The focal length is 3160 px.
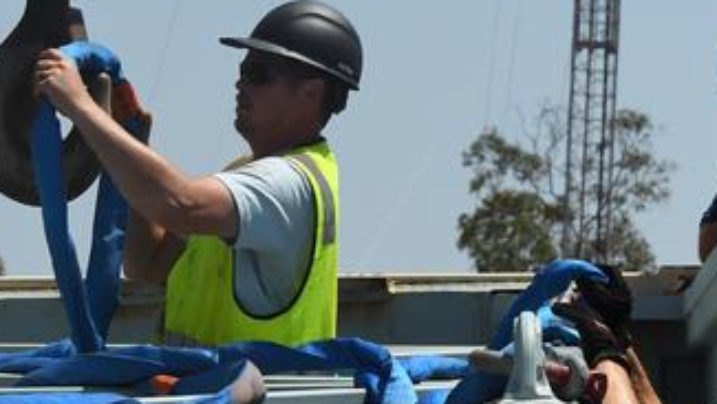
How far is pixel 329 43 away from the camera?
8.35 metres

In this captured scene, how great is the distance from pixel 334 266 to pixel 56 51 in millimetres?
1006

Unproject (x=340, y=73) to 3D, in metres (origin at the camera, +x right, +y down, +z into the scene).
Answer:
(-0.05, -0.34, 8.34)

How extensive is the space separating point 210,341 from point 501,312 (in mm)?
2002

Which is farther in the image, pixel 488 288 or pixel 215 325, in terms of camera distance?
pixel 488 288

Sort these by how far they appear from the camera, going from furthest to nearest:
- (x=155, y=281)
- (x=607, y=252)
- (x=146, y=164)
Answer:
1. (x=607, y=252)
2. (x=155, y=281)
3. (x=146, y=164)

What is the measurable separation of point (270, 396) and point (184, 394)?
0.24 metres

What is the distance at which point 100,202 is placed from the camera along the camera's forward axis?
26.1 feet

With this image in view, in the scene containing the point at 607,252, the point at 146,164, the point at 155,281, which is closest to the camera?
the point at 146,164

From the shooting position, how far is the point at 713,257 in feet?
28.6

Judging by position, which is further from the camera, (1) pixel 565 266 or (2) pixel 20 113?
(2) pixel 20 113

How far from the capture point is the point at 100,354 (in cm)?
745

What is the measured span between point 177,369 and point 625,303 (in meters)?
1.08

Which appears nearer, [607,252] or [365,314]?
[365,314]

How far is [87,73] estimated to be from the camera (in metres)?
7.94

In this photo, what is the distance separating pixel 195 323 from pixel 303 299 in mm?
309

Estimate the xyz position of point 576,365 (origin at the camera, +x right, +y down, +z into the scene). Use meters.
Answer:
(0.39, 0.30, 5.73)

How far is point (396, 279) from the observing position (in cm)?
1036

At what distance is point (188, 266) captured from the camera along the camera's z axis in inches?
321

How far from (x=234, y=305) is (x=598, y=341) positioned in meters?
1.10

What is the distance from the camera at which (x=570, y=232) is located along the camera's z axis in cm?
4444

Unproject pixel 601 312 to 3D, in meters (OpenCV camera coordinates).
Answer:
(0.58, 0.26, 7.53)

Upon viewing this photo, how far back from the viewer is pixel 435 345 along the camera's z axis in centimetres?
984
